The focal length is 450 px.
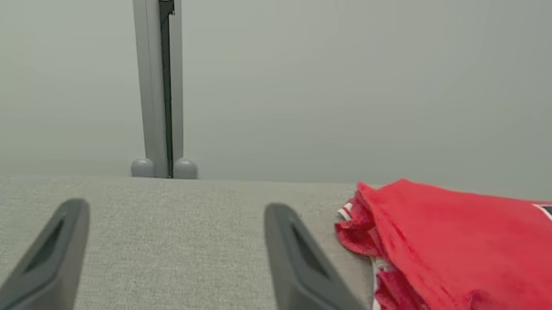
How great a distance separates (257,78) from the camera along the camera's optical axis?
66.1 cm

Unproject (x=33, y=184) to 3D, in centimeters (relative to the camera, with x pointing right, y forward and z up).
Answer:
(-23.4, 39.6, -2.7)

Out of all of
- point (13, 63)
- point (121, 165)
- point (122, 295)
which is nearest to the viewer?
point (122, 295)

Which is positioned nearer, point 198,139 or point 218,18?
point 218,18

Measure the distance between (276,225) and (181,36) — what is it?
0.577 metres

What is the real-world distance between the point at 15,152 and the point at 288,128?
17.80 inches

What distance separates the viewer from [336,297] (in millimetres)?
80

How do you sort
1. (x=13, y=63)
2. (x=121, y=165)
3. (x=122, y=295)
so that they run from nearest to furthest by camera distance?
(x=122, y=295), (x=13, y=63), (x=121, y=165)

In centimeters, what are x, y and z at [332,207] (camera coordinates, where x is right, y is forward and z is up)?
(4.8, 40.0, -4.5)

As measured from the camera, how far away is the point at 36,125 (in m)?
0.665

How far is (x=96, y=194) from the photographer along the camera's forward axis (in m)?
0.381

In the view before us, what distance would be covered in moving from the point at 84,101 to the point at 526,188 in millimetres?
693

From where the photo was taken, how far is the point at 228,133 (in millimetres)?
696

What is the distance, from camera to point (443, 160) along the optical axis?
73.5cm

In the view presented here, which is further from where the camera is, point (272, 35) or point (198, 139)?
point (198, 139)

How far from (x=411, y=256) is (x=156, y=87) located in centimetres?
48.9

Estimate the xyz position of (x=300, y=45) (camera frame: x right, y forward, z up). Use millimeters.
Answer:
(31, 644, 151)

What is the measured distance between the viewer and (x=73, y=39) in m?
0.614

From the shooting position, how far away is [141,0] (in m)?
0.604

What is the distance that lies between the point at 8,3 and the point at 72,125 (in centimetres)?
19.7

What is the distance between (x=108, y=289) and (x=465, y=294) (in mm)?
202

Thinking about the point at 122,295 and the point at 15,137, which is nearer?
the point at 122,295

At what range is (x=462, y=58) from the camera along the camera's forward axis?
2.189 ft
